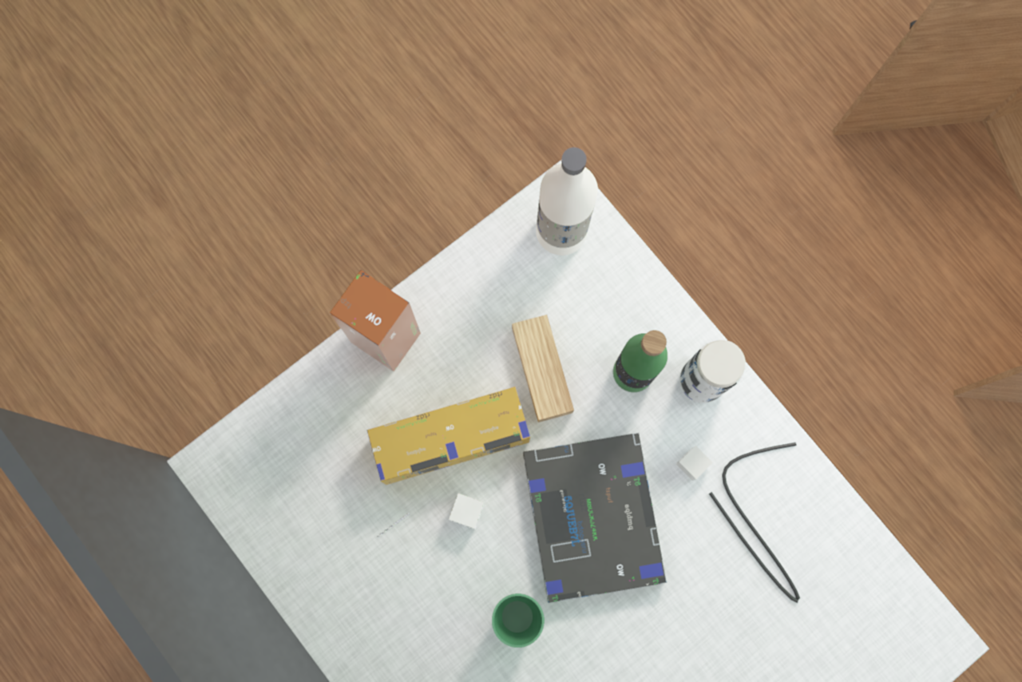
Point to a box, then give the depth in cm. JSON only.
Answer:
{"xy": [594, 517], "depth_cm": 152.8}

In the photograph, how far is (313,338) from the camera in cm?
255.2

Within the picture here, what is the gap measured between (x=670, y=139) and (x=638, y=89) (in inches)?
5.82

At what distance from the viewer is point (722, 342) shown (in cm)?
145.5

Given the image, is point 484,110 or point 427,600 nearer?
point 427,600

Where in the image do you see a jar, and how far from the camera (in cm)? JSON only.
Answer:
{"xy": [712, 371], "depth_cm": 144.8}

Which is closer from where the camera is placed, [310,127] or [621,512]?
[621,512]

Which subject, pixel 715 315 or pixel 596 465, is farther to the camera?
pixel 715 315

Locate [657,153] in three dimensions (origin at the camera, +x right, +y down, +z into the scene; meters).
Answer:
(0.350, -0.447, 2.643)

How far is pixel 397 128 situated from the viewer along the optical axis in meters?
2.65

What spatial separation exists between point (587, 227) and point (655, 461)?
0.35 meters

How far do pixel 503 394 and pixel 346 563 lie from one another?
32.4cm

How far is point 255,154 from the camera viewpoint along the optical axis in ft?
8.65

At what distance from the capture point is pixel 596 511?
1.53 metres

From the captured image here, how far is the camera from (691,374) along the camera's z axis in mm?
1496

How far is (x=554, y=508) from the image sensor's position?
1.53 metres

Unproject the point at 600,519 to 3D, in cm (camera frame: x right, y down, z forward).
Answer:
(12.4, 24.6, 152.8)

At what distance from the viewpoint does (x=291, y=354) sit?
2.54 meters

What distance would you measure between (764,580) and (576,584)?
266 millimetres
